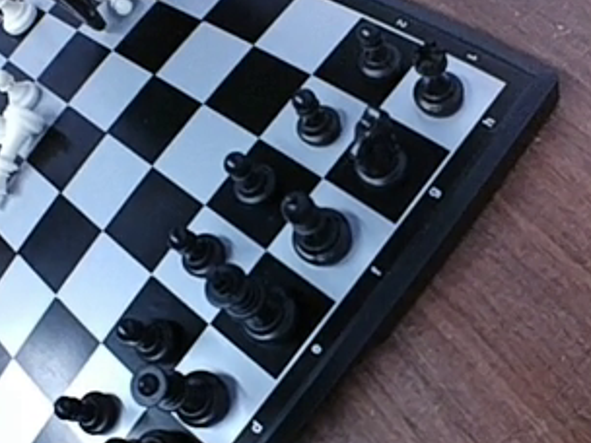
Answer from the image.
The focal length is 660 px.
Prompt: Looking at this photo, what's the depth of the board at pixel <154, 57>? Measure in mm.
Response: 277

Prompt: Is it point <286, 37> or point <28, 2> that's farther from the camera?
Response: point <28, 2>

Prompt: i need the depth for point <269, 199>
Measure in mm.
Response: 228

Prompt: How far does the camera sit from point <183, 230>? Measure in mm.
Response: 216

